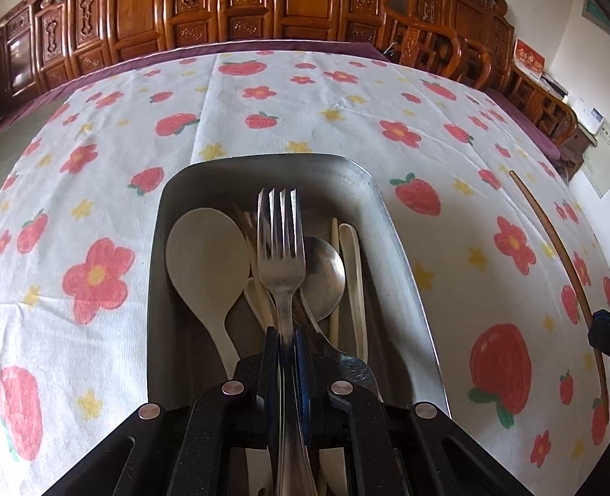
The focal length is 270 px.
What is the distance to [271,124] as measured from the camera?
268 millimetres

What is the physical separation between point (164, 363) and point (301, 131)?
246mm

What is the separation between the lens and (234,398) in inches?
2.77

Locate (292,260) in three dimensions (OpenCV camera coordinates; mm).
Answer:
(-7, 7, 149)

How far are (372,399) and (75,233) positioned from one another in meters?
0.248

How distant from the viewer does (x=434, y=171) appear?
0.261 metres

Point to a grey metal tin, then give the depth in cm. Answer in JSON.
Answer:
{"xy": [398, 250], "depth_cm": 13.0}

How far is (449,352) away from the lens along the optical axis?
0.516 ft

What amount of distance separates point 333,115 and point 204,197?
0.211m

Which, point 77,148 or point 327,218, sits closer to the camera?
point 327,218

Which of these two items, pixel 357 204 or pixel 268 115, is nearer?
pixel 357 204

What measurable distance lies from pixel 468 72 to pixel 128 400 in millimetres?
1090

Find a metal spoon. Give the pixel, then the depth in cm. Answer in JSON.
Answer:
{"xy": [326, 272], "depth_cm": 15.6}

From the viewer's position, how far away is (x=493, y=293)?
7.37 inches

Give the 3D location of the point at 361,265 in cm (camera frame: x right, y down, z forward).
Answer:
(3.7, 1.1, 17.5)

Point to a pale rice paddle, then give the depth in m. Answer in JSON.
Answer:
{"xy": [207, 259], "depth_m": 0.143}

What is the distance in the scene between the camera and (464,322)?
170 millimetres

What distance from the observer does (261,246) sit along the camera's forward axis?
150 millimetres

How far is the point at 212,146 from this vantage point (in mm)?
240

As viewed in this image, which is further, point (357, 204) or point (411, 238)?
point (411, 238)

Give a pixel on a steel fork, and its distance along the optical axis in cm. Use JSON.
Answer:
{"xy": [280, 250], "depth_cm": 15.0}
